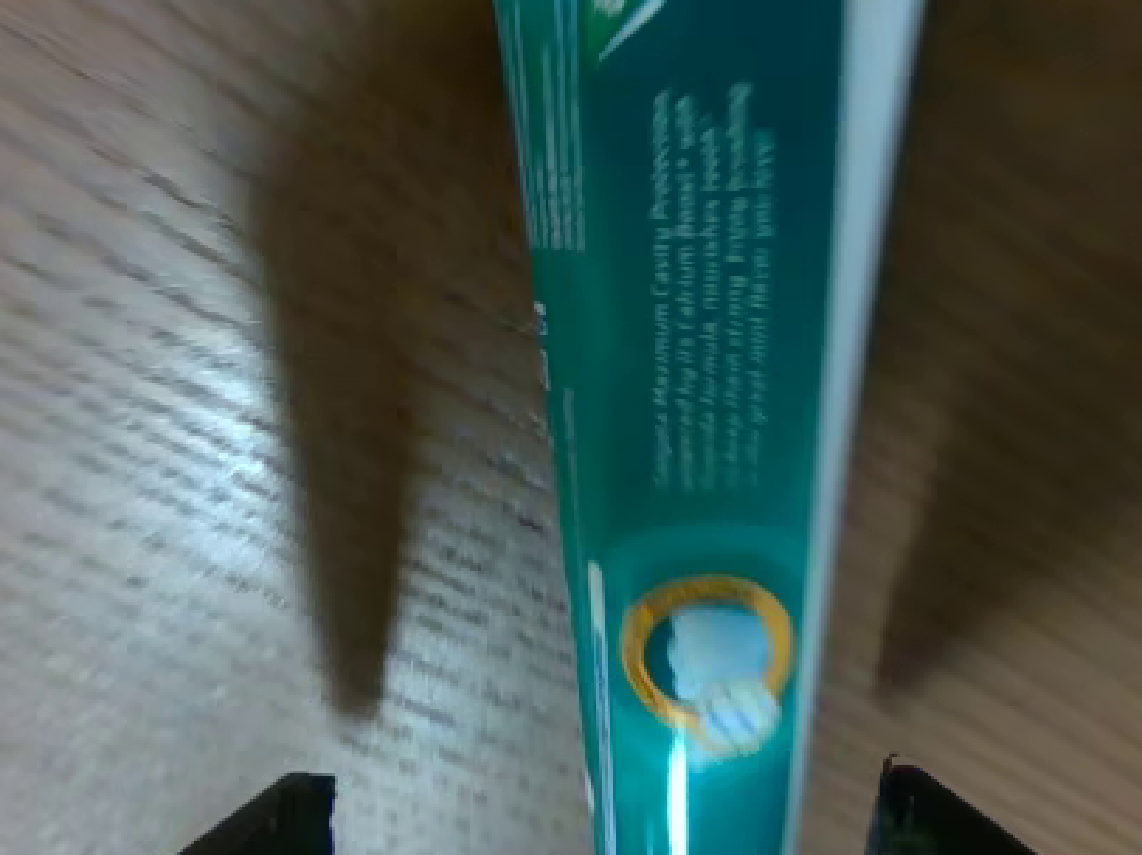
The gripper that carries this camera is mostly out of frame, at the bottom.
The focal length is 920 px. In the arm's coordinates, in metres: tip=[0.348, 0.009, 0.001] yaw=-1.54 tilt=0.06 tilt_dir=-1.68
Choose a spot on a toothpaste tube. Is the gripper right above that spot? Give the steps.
Toothpaste tube: pixel (704, 97)
Where the gripper would land: (571, 816)
Error right in the image ≈ 0.008 m
Error up in the image ≈ 0.070 m
Image right, in the arm's axes = (cos(yaw), sin(yaw)) = (cos(-1.54), sin(-1.54)) = (0.031, -1.000)
Image up, in the arm's axes = (-sin(yaw), cos(yaw)) = (1.000, 0.031)
Move = error right · image right + error up · image up = 0.008 · (0.031, -1.000) + 0.070 · (1.000, 0.031) = (0.070, -0.006) m
New position = tip + move = (0.348, 0.009) + (0.070, -0.006) = (0.418, 0.003) m
Length of the move = √(0.070² + (-0.006)²) = 0.070 m
Lined up (within 0.02 m)? 0.070 ≥ 0.02, so no
